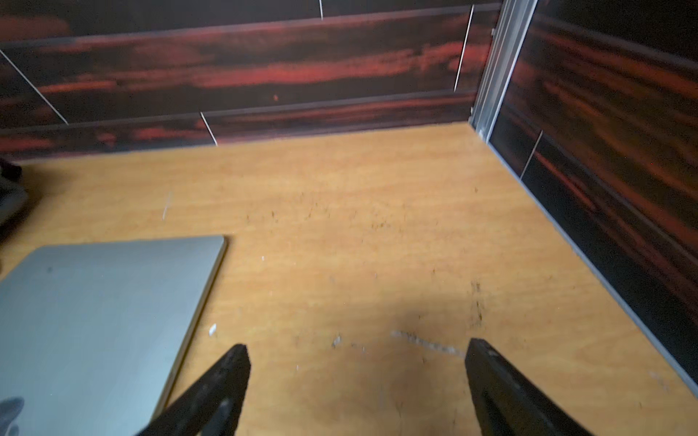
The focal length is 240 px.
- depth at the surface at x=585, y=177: 0.295 m
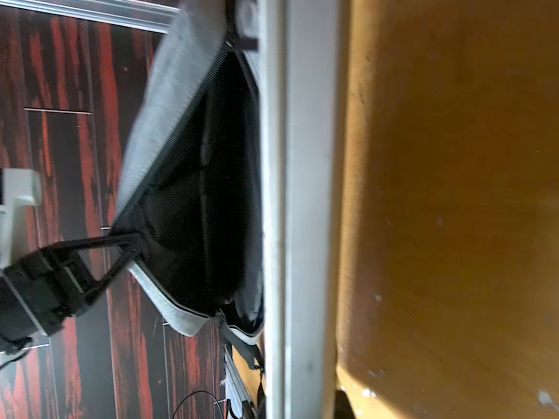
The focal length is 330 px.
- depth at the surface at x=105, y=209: 0.748 m
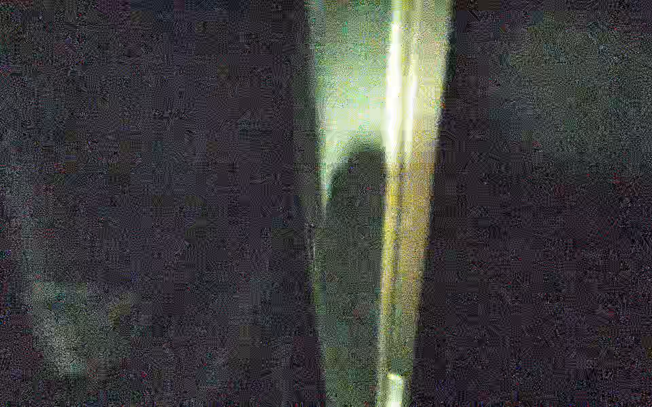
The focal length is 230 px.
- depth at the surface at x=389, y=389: 0.057 m
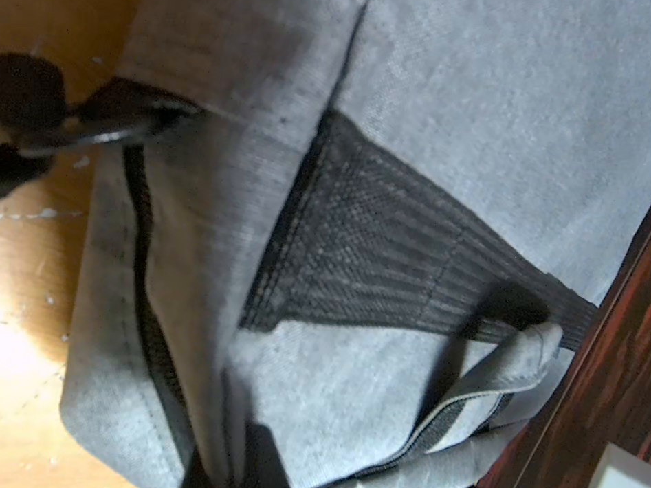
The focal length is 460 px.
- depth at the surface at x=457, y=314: 0.186 m
